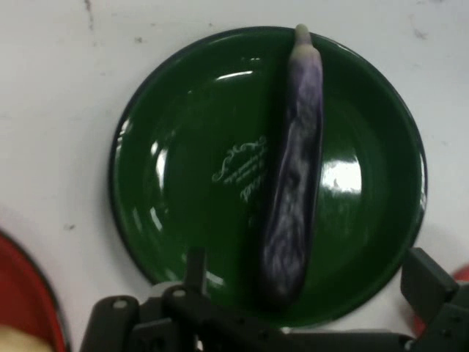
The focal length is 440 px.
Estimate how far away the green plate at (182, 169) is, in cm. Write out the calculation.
Real size ≈ 23.3 cm
Edge pixels: (120, 120), (421, 222)
Apparent size = sqrt((421 - 120)^2 + (222 - 120)^2) = 318 px
Distance = focal length * real size / apparent size = 440 * 23.3 / 318 = 32.2 cm
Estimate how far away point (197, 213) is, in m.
0.339
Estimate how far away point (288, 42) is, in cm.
36.1
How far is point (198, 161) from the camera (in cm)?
35.2
